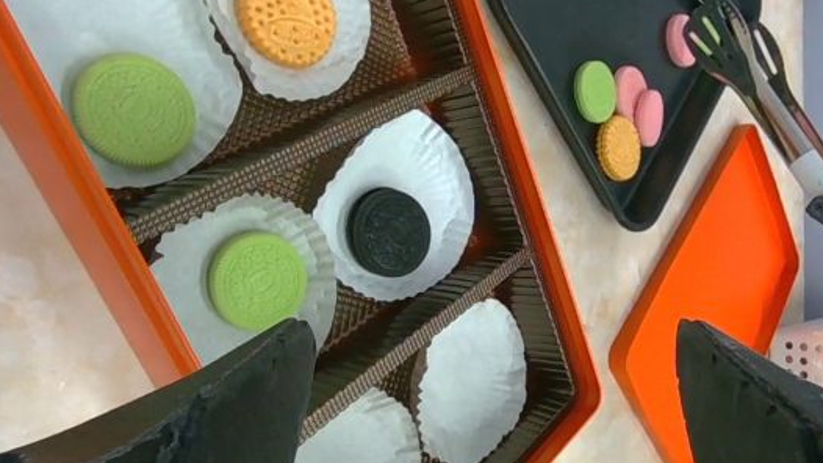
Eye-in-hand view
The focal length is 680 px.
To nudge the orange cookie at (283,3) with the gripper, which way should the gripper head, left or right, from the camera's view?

left

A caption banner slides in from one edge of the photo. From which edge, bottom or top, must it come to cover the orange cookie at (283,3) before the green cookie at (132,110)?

top

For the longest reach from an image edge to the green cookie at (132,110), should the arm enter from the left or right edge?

right

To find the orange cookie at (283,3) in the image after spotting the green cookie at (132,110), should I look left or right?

right

